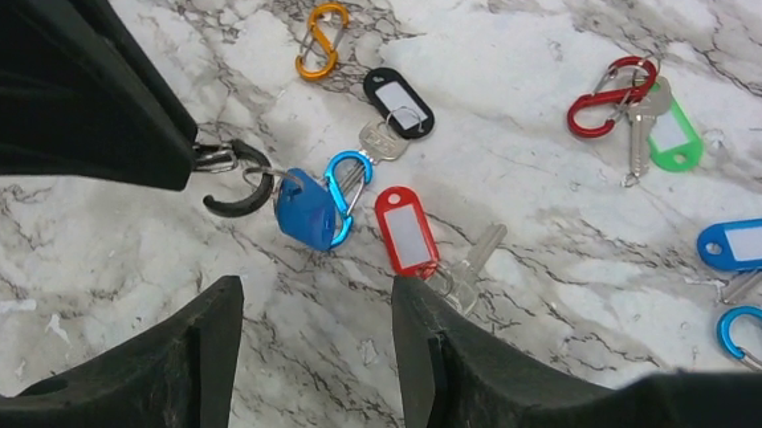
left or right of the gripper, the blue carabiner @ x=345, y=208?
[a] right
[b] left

a

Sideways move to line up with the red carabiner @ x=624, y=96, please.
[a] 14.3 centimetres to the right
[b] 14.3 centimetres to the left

a

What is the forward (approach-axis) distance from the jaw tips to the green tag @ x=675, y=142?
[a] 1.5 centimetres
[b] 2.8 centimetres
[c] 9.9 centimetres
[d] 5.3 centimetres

c

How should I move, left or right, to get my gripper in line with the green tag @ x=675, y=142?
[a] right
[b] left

a

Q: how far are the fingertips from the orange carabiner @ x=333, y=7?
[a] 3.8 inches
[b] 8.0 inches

b

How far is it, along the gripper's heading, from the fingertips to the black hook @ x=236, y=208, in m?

0.013 metres

